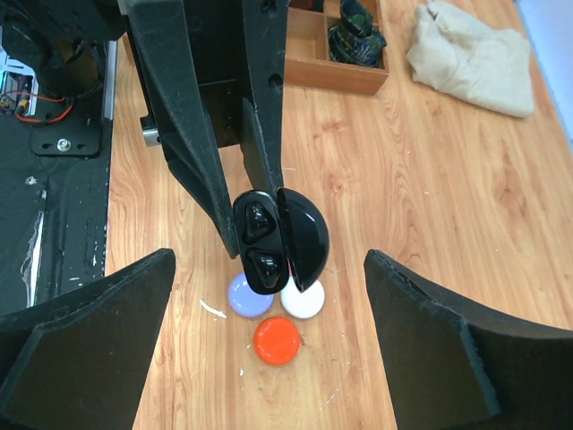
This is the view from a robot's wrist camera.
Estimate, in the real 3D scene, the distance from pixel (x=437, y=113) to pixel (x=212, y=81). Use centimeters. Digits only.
45.8

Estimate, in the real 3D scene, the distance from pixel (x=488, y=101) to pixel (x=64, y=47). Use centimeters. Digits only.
57.3

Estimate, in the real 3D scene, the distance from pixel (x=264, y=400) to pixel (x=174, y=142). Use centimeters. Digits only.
28.9

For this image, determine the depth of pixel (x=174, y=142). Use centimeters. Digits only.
19.3

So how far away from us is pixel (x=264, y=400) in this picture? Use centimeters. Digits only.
35.8

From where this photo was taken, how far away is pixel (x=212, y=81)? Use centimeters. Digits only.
18.2

